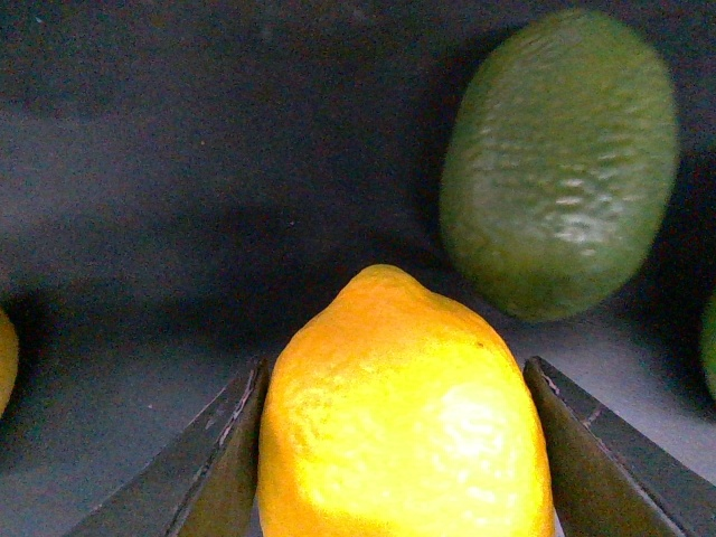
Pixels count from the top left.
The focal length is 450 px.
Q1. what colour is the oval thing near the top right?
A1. it's a dark green.

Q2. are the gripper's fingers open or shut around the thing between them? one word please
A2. shut

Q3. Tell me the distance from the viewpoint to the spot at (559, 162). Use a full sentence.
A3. Seen from the camera, the spot at (559, 162) lies at a depth of 103 mm.

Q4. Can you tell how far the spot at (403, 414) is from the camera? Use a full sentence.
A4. In camera coordinates, the spot at (403, 414) has a depth of 76 mm.

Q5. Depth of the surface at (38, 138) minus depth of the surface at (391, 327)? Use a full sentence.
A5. The surface at (38, 138) sits deeper in the scene than the surface at (391, 327), by 73 mm.

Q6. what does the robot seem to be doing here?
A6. it seems to be picking up or putting down a piece of produce.

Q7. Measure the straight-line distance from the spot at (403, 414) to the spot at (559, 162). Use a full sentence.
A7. A string stretched from the spot at (403, 414) to the spot at (559, 162) would measure 69 mm.

